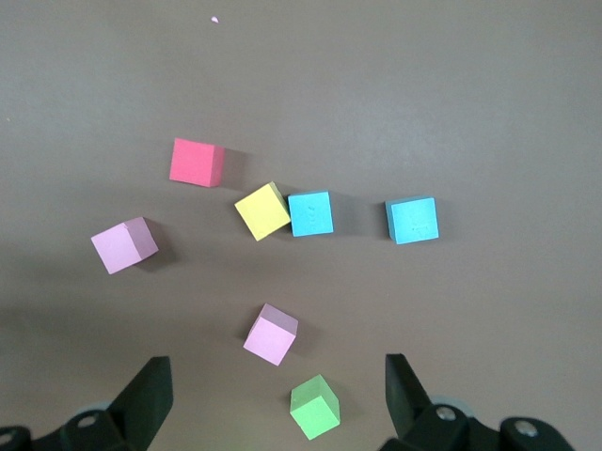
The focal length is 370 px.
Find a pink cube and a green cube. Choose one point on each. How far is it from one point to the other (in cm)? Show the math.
Pink cube: at (270, 334), depth ~ 55.7 cm
Green cube: at (314, 406), depth ~ 57.1 cm
Offset in the image plane ~ 13.6 cm
Depth offset = 57.1 - 55.7 = 1.4 cm
Total distance = sqrt(offset in the image plane**2 + depth offset**2) = sqrt(13.6**2 + 1.4**2) = 13.7 cm
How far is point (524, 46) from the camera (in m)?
0.517
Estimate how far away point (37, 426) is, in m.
0.677
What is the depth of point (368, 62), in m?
0.535
